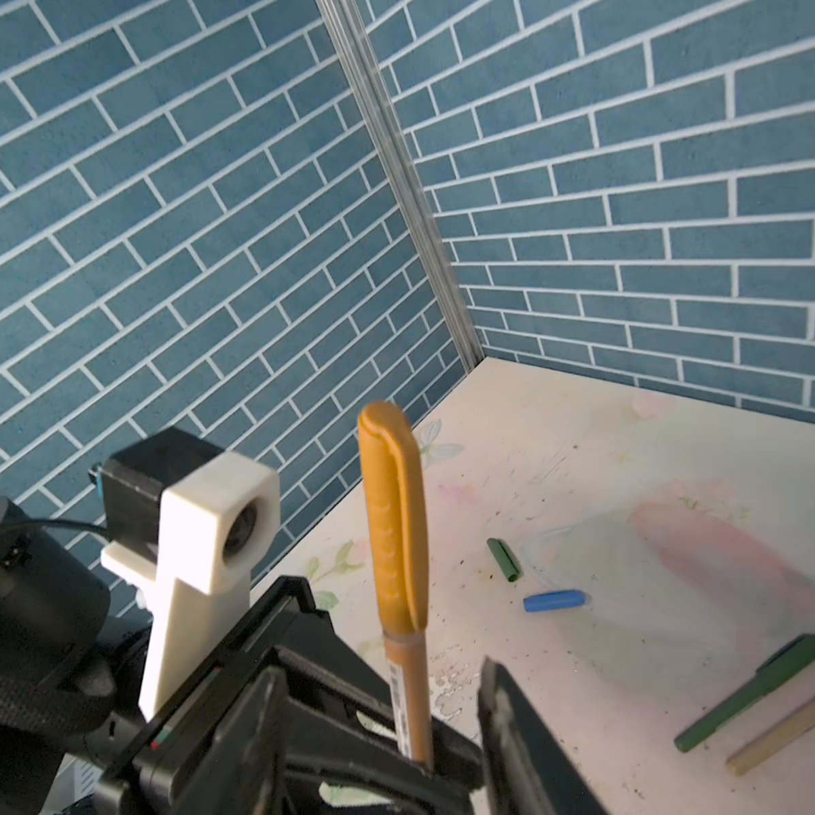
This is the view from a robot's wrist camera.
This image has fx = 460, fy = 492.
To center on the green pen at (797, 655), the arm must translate right.
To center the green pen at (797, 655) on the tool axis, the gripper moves 32.9 cm to the right and 21.9 cm down.
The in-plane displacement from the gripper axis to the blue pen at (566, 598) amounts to 19.7 cm to the right and 26.8 cm down.
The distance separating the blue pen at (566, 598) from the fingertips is 43.5 cm.
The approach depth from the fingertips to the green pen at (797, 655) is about 17.7 cm.
